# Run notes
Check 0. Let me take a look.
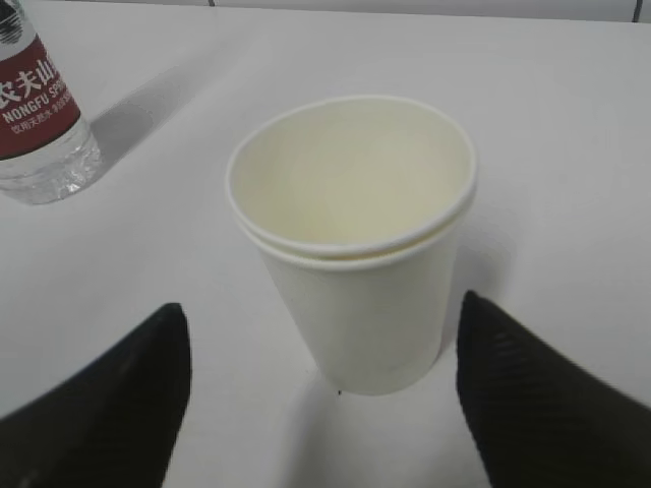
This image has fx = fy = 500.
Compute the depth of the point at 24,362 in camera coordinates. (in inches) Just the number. 8.9
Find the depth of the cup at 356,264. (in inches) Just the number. 4.7
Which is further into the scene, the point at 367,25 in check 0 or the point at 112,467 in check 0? point at 367,25 in check 0
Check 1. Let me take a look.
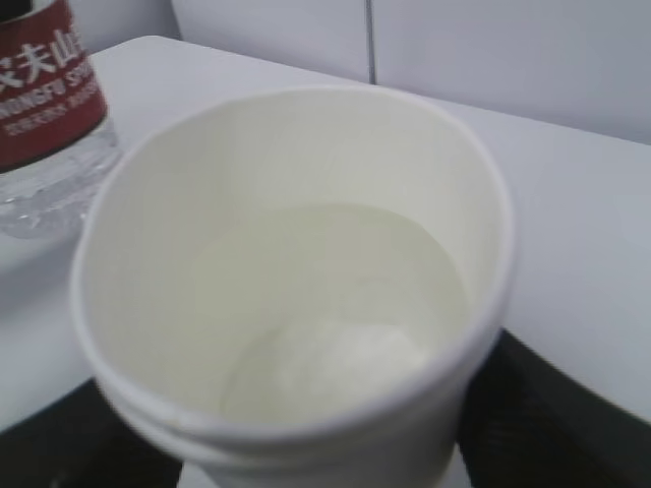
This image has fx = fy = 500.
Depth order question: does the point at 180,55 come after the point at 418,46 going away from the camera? yes
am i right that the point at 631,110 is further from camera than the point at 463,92 no
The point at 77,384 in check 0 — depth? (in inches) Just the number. 3.2
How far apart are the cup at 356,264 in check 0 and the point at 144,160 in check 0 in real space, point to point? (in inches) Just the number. 10.2
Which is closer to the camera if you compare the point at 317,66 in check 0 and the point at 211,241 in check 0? point at 211,241 in check 0
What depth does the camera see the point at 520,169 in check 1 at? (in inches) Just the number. 11.6
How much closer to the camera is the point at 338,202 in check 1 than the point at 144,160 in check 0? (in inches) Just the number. 8.3
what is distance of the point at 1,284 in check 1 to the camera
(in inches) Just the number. 11.8
